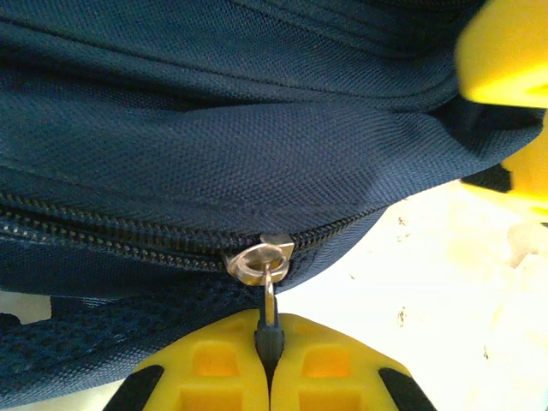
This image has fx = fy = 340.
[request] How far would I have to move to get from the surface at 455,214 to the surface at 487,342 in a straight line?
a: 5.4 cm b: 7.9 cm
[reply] b: 7.9 cm
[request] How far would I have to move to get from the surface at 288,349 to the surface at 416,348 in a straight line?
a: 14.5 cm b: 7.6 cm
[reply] a: 14.5 cm
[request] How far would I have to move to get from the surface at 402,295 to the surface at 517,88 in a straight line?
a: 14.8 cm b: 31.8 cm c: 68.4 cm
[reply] a: 14.8 cm
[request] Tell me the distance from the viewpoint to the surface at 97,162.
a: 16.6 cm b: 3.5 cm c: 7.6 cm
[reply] c: 7.6 cm
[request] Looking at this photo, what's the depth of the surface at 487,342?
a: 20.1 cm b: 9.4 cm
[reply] a: 20.1 cm
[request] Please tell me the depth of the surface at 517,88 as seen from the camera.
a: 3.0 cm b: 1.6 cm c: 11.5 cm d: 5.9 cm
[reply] d: 5.9 cm
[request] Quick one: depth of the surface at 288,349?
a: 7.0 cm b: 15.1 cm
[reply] a: 7.0 cm
